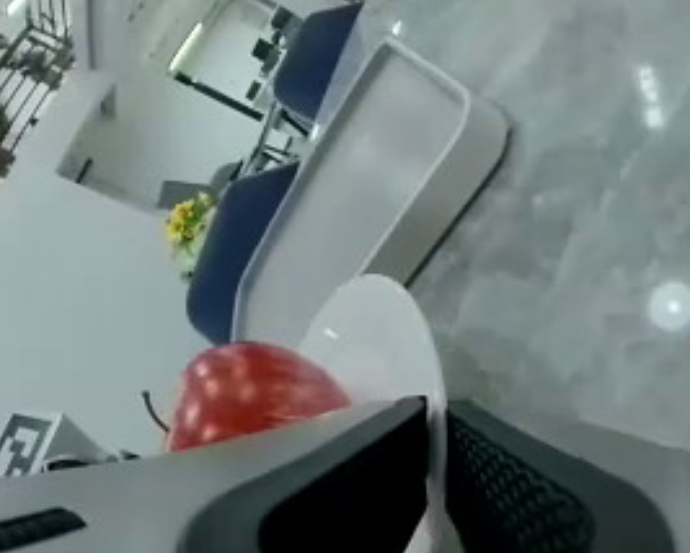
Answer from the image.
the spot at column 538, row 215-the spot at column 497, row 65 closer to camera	The spot at column 538, row 215
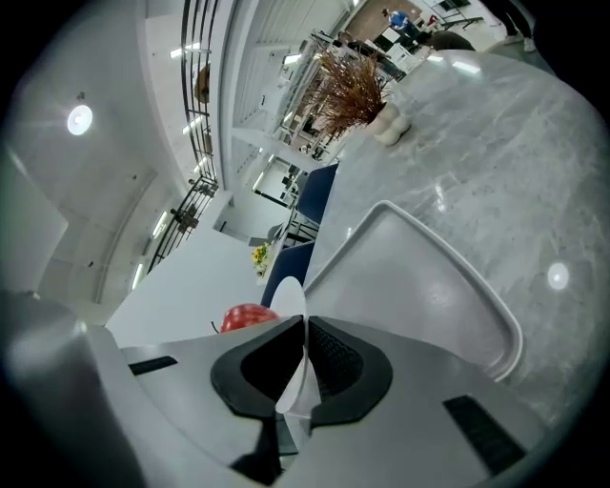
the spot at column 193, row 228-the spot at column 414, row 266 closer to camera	The spot at column 414, row 266
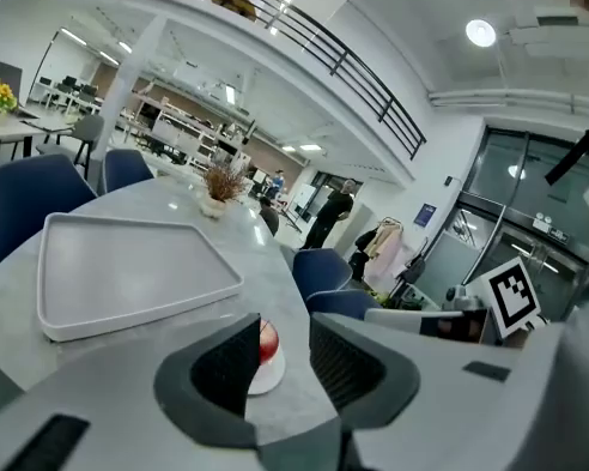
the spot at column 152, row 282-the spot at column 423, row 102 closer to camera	The spot at column 152, row 282
